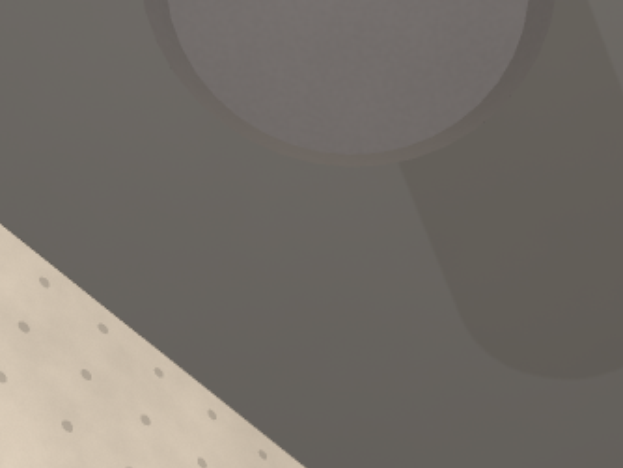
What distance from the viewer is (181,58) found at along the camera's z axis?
159mm

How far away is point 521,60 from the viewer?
6.13 inches

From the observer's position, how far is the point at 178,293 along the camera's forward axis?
1.113ft

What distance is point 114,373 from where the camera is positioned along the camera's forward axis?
57.8 cm

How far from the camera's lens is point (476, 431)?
35.9 centimetres
